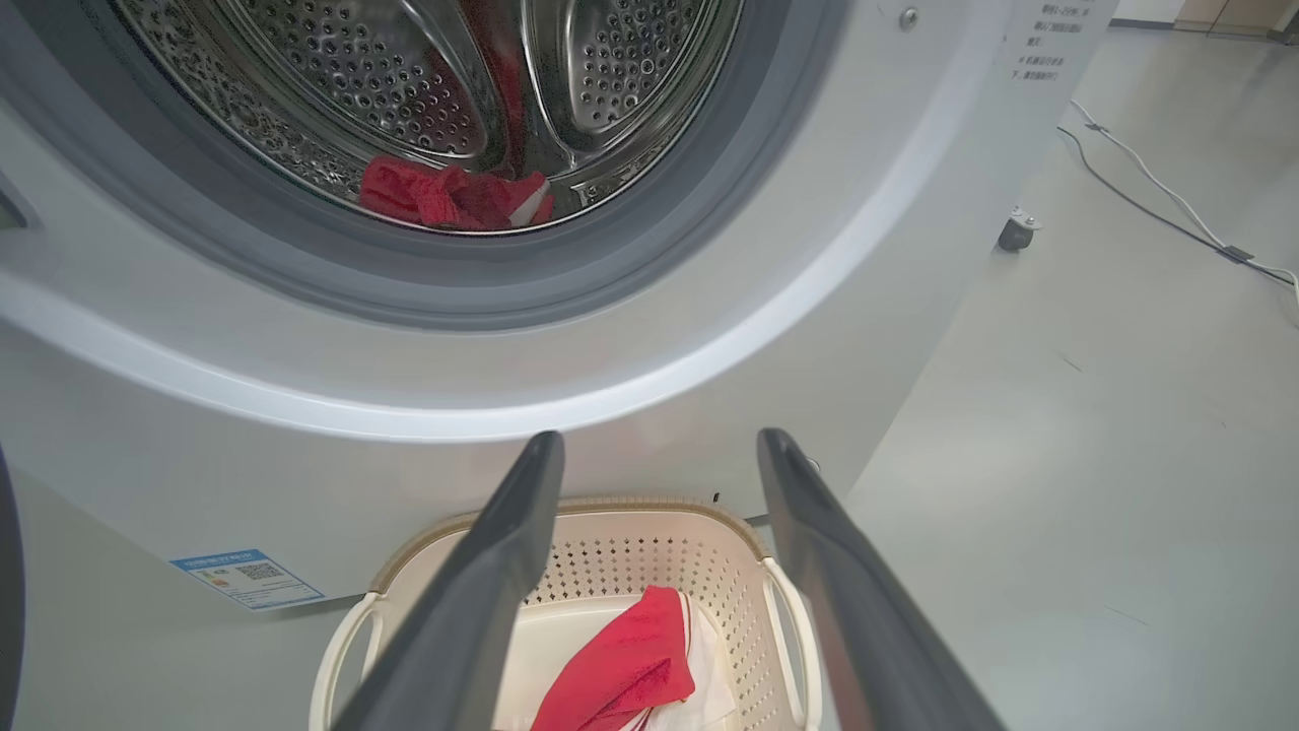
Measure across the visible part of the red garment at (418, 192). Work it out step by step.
True span: about 9.3 cm
Opposite edges: (361, 186), (522, 203)
Span in the image = sqrt((522 - 361)^2 + (203 - 186)^2) = 162 px
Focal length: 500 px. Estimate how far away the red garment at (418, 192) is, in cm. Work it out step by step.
Depth = focal length * true span / span in the image = 500 * 9.3 / 162 = 28.7 cm
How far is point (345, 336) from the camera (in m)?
0.251
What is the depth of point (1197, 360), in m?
0.667
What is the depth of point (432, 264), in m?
0.259
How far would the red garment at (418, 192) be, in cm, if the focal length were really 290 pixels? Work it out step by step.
Depth = focal length * true span / span in the image = 290 * 9.3 / 162 = 16.6 cm
